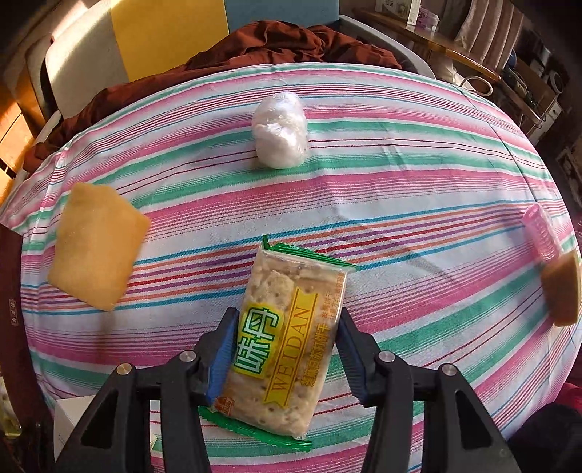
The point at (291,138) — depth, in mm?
about 139 mm
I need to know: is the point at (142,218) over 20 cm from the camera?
nope
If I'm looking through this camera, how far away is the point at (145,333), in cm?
about 12.4 cm
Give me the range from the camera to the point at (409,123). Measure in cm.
about 18.5 cm
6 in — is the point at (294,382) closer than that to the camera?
yep
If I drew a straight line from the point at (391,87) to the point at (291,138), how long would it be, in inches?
about 8.4 in
